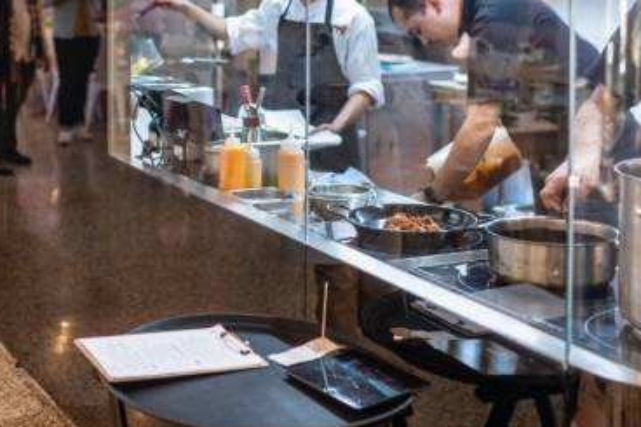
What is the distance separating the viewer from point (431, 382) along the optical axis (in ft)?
8.54

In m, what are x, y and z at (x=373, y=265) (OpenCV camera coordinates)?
(0.11, 0.11, 2.88)

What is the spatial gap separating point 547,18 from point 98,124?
6.51 feet

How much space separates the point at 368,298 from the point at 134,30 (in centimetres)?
169

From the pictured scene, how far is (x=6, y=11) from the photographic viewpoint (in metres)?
5.24

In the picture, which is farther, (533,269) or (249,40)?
(249,40)

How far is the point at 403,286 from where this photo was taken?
2.72 m

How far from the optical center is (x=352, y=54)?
11.5 feet

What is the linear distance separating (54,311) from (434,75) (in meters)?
1.69

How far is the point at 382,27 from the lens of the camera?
380cm

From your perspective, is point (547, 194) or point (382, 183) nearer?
point (547, 194)

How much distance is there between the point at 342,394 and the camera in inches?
90.8

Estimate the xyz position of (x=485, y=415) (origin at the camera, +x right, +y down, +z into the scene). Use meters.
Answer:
(0.30, 0.36, 2.50)

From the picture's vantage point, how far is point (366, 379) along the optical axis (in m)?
2.40

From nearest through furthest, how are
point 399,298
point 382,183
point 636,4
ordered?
1. point 636,4
2. point 399,298
3. point 382,183

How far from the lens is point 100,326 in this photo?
435 cm

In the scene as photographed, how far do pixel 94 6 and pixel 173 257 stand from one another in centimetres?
102

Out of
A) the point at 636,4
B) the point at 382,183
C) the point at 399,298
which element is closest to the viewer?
the point at 636,4

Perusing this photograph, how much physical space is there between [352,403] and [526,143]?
903 millimetres

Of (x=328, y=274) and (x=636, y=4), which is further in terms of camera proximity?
(x=328, y=274)

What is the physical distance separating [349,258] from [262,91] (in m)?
0.77

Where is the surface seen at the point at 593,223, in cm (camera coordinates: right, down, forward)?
(44, 2, 226)

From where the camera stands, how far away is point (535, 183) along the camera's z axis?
295cm
